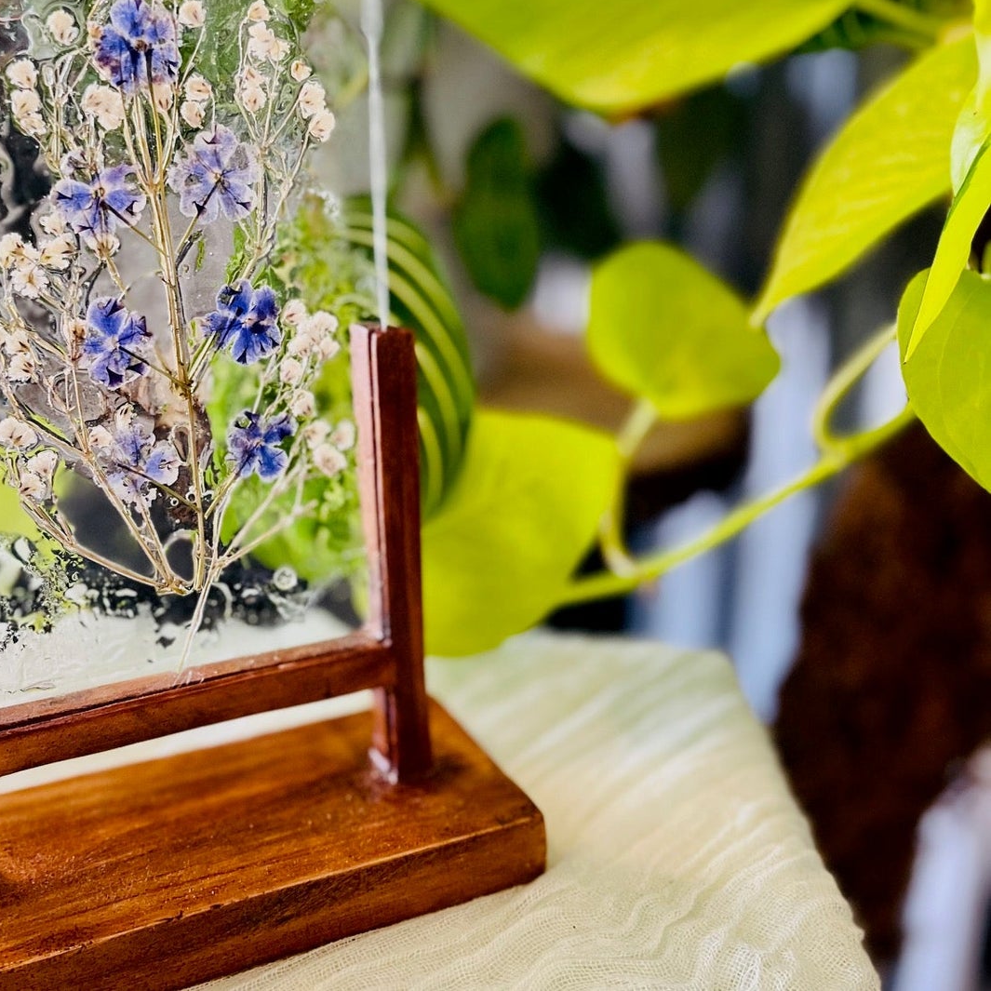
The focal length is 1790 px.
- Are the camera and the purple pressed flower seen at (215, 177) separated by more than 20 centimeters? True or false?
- true
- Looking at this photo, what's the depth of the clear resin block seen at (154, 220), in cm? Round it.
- About 31 centimeters from the camera.
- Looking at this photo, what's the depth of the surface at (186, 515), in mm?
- The surface at (186, 515) sits about 325 millimeters away.
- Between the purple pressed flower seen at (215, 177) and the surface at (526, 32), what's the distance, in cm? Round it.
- My estimate is 8 centimeters.
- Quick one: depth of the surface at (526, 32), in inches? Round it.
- Roughly 14 inches.
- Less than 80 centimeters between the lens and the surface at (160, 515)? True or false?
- true
